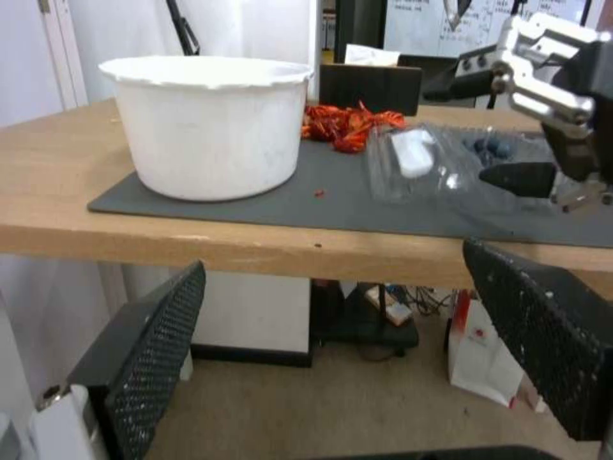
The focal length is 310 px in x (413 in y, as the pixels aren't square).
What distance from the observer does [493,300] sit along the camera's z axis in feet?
0.334

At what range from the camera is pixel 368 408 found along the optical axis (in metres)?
1.067

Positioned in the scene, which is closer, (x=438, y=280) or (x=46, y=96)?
(x=438, y=280)

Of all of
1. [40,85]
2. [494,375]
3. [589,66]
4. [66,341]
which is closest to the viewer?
[589,66]

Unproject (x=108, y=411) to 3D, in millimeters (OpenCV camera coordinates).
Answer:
(-42, 29, 66)

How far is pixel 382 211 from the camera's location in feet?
1.028

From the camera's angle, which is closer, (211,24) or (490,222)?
(490,222)

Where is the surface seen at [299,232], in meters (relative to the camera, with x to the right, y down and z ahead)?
(-0.006, 0.001, 0.277)

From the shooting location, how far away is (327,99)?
0.701m

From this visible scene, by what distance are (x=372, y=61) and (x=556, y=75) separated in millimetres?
586

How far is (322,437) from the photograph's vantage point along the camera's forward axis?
0.986 meters

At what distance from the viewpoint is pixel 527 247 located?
0.271m

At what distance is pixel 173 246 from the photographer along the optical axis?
26.5 cm

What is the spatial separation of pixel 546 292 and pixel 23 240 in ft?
1.210

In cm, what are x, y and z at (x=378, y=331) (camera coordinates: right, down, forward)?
(29.0, 30.0, 124.1)

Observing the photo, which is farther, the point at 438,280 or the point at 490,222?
the point at 490,222

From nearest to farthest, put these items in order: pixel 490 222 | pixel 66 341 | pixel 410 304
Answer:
pixel 490 222 < pixel 66 341 < pixel 410 304

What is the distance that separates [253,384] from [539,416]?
1.006 meters

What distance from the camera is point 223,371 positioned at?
3.816 ft

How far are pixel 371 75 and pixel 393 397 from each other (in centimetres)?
83.5

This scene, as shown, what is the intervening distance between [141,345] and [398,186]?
0.318 m

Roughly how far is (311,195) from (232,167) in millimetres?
88

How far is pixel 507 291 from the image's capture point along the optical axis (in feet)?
0.309
